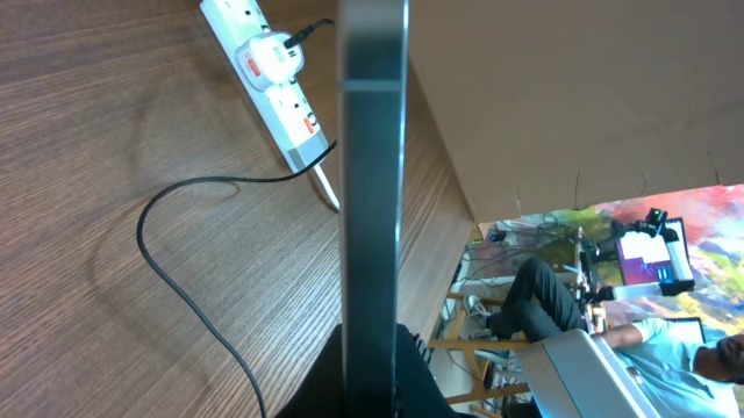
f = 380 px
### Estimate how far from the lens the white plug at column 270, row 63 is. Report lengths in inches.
14.8 inches

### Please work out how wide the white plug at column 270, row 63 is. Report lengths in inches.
2.0 inches

